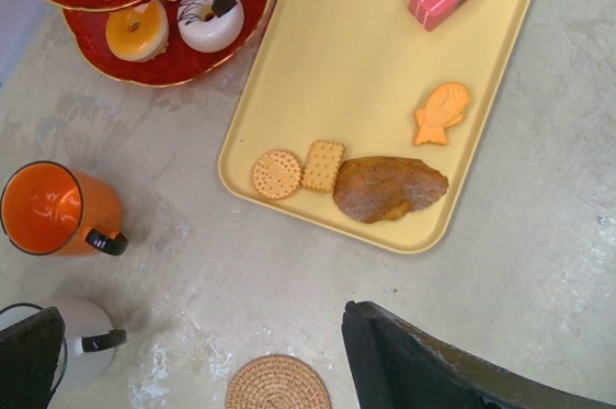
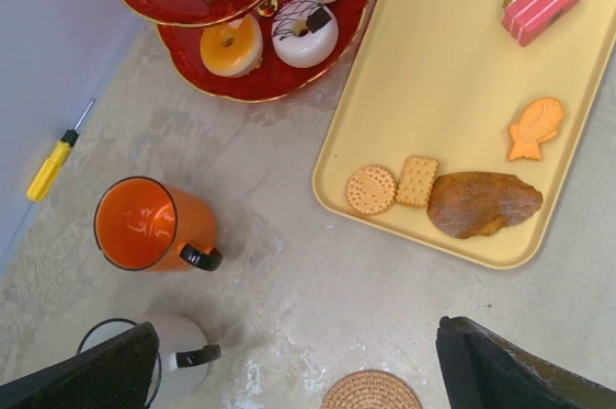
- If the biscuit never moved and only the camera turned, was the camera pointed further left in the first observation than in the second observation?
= no
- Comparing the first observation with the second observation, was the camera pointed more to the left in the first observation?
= no
